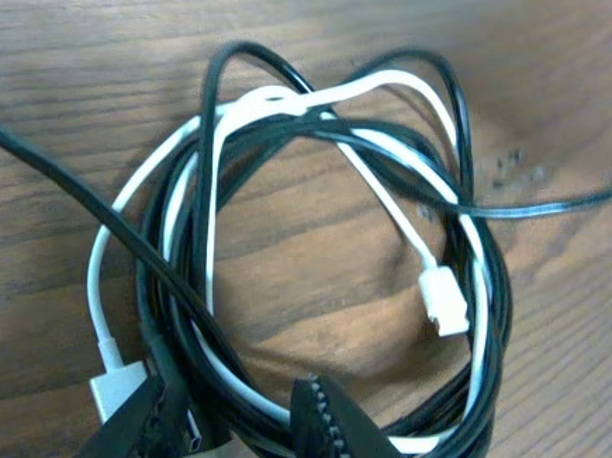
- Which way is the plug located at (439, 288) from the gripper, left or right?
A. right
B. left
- A. right
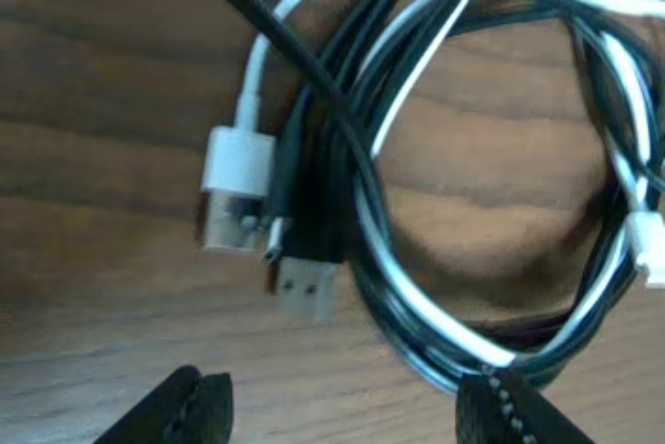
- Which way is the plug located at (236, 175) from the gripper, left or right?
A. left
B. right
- A. left
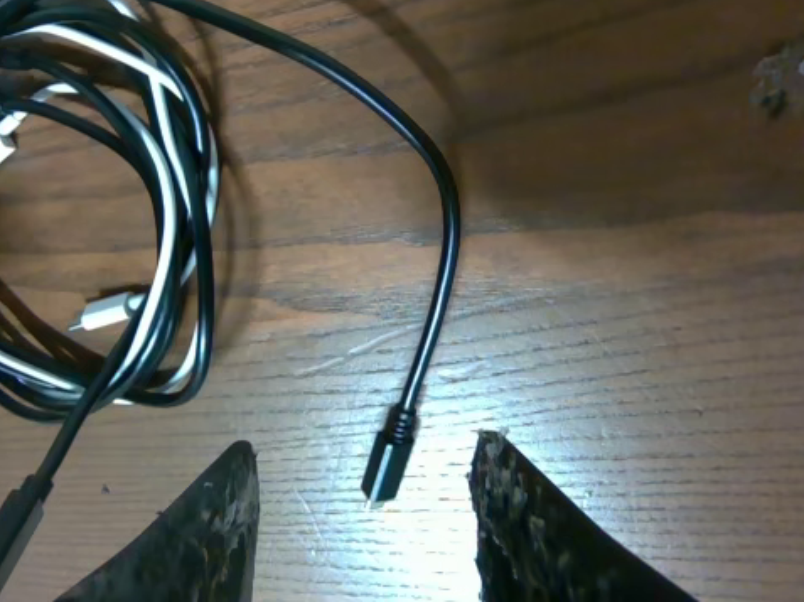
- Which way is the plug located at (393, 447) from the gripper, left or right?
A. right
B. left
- A. right
